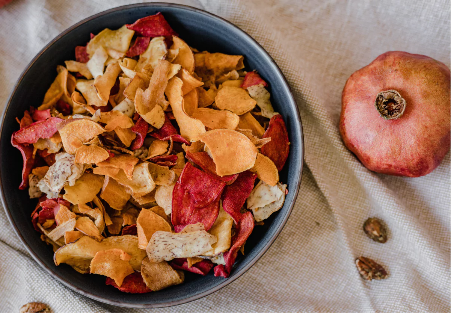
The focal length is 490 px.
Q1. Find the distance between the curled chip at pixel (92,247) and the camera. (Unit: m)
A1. 0.366

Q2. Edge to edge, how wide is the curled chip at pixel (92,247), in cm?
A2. 2.5

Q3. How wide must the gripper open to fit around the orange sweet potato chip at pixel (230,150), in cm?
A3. 3.4

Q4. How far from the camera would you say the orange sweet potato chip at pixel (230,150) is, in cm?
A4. 36.2

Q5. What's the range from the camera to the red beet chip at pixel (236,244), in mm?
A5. 365

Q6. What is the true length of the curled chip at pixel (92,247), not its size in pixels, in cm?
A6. 6.9

